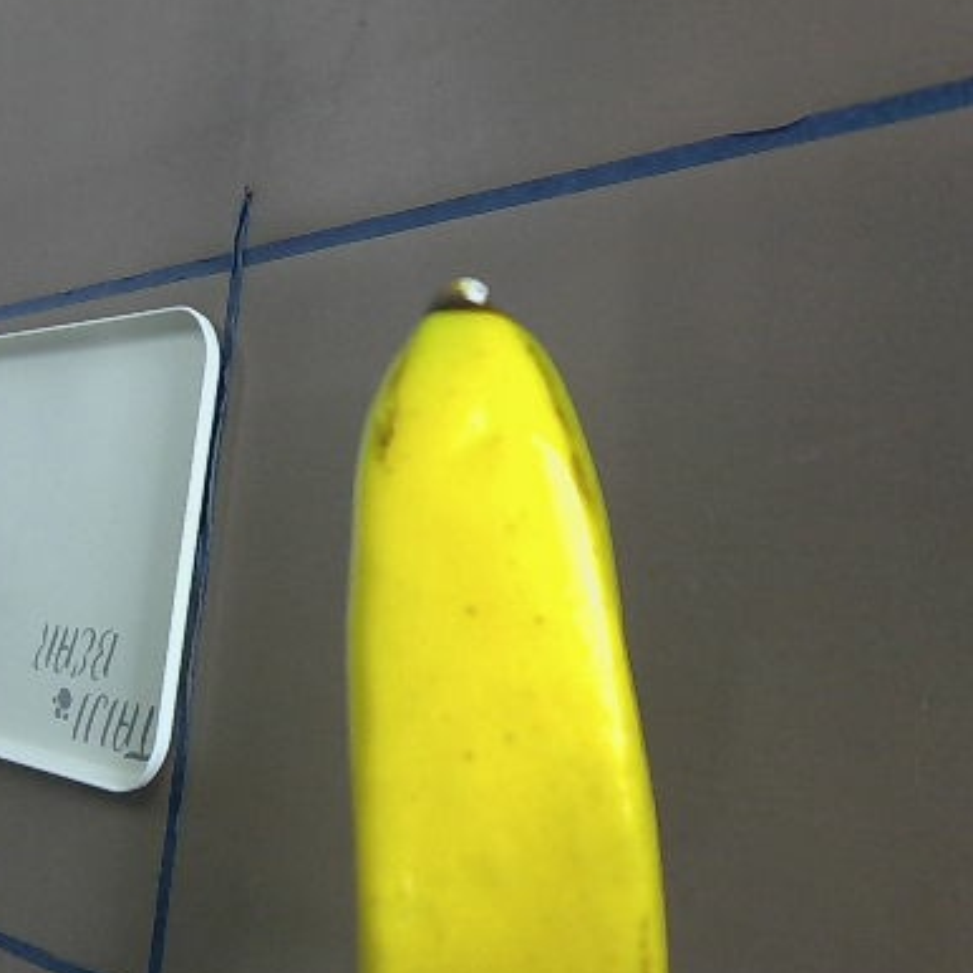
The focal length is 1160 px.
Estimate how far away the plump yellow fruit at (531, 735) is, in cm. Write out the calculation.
Physical span ≈ 3.5 cm
Edges: (351, 742), (638, 731)
Span in the image = √((638 − 351)² + (742 − 731)²) = 287 px
Distance = focal length × physical span / span in the image = 1160 × 3.5 / 287 = 14.1 cm
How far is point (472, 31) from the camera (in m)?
0.54
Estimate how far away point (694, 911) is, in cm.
41.8
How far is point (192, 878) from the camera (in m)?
0.60
